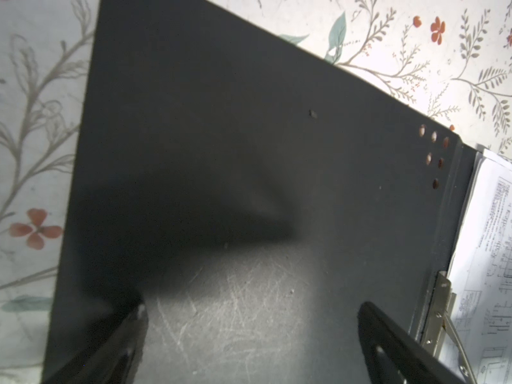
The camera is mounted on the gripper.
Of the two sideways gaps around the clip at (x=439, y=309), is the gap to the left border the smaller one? no
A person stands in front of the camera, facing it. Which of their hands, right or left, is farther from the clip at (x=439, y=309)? right
